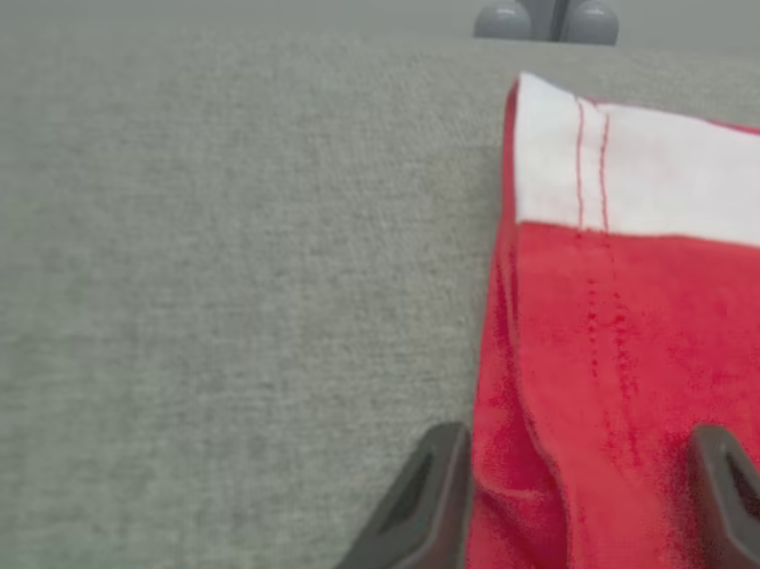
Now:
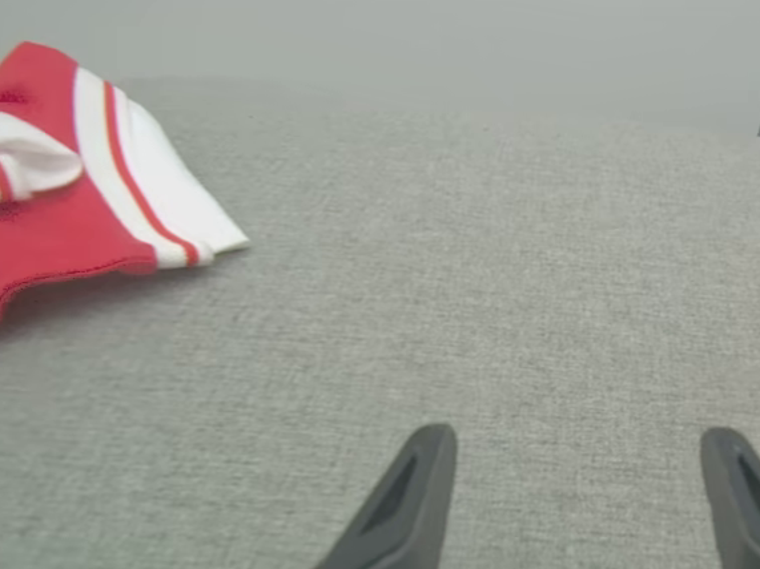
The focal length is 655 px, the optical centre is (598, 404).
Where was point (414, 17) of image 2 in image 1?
out of view
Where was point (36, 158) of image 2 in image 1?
out of view
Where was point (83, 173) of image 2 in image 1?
out of view
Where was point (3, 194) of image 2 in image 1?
out of view
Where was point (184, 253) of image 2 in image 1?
out of view
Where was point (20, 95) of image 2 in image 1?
out of view
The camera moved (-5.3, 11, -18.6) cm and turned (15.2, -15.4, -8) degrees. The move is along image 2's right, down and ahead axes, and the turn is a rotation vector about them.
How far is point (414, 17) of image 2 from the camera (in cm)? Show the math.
In image 1: out of view, so can't triangulate
Depth by eye ≈ 58.4 cm
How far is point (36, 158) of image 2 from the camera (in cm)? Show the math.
In image 1: out of view, so can't triangulate
Depth by eye ≈ 19.6 cm
